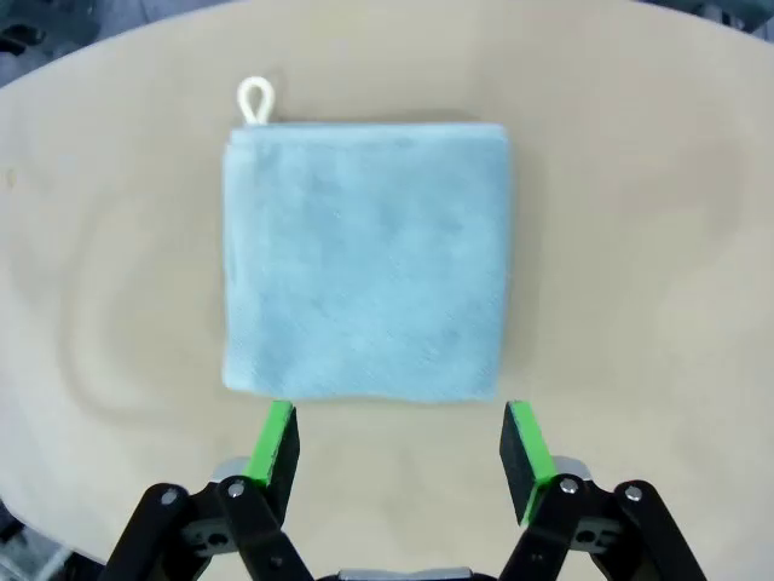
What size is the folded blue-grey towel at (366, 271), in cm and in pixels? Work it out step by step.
Physical size ≈ 16.8 cm
Edges: (365, 395), (368, 123)
Size in the image = √((368 - 365)² + (395 - 123)²) = 272 px
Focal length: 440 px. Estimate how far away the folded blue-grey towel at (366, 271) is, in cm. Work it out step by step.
Distance from the camera = focal length · physical size / size in the image = 440 · 16.8 / 272 = 27.2 cm
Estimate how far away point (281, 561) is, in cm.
7.5
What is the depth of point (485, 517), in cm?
31.7
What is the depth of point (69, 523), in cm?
42.1
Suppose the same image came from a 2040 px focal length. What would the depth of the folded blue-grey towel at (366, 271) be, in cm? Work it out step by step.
Distance from the camera = focal length · physical size / size in the image = 2040 · 16.8 / 272 = 126.0 cm
